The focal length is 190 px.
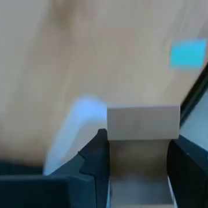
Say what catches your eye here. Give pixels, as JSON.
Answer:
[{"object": "pale wood block", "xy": [142, 122]}]

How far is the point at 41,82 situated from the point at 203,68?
24.1 cm

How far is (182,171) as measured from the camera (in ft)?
0.237

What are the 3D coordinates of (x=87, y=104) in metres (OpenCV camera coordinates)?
(-0.023, 0.001, 0.256)

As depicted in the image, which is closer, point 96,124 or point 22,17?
point 22,17

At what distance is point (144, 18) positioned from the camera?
0.737ft

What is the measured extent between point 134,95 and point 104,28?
103 mm

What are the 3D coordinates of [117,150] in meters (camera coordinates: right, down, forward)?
(0.007, 0.023, 0.091)

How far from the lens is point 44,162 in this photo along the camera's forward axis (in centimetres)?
27.8

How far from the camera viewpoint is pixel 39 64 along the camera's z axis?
21.5 cm

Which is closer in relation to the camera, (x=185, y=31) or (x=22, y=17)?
(x=22, y=17)

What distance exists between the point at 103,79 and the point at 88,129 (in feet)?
0.252

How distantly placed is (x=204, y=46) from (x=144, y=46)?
10.0cm

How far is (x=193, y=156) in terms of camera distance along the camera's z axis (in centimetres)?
6.9

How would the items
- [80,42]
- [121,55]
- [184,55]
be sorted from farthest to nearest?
[184,55], [121,55], [80,42]

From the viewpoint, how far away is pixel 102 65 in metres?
0.237

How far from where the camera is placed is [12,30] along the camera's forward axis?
0.193 metres

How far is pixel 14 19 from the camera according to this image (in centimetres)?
18.9
